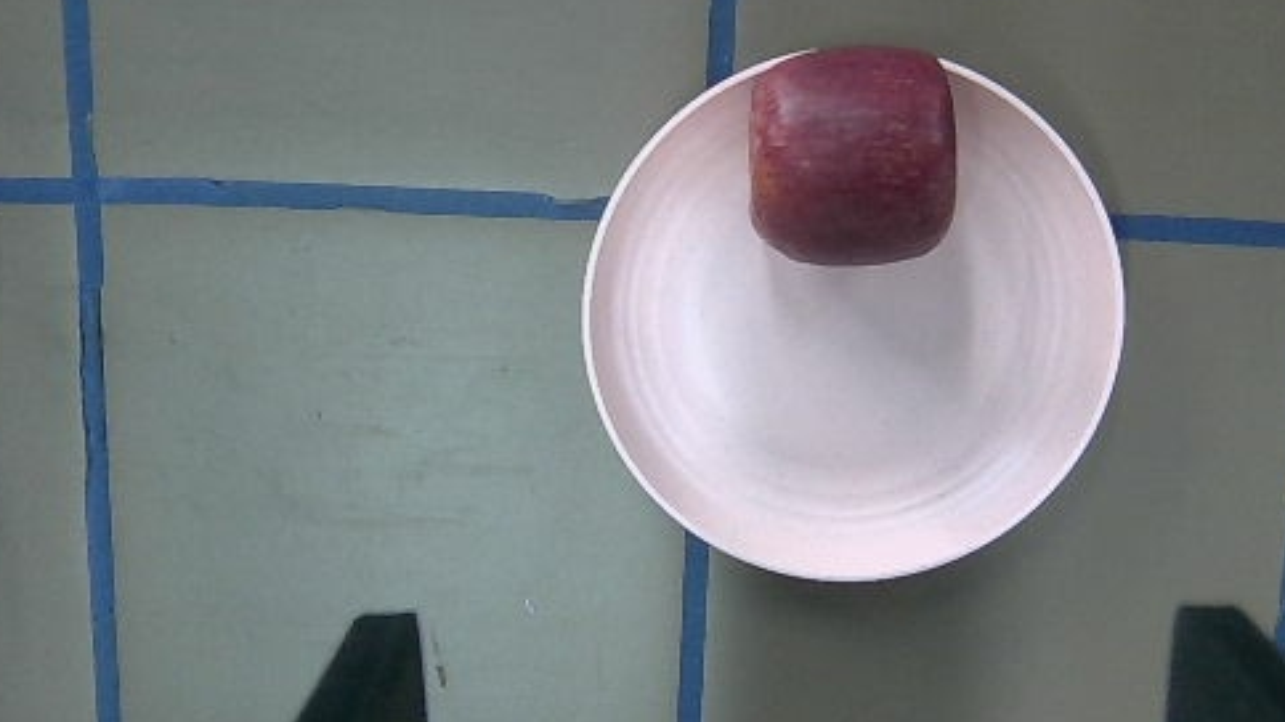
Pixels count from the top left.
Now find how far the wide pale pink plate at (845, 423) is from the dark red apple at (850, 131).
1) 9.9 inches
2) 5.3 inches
2) 5.3 inches
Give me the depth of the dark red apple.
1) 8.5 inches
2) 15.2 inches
2) 15.2 inches
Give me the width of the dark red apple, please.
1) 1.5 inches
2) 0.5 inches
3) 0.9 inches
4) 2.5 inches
4) 2.5 inches
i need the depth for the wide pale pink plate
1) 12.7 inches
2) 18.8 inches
2) 18.8 inches
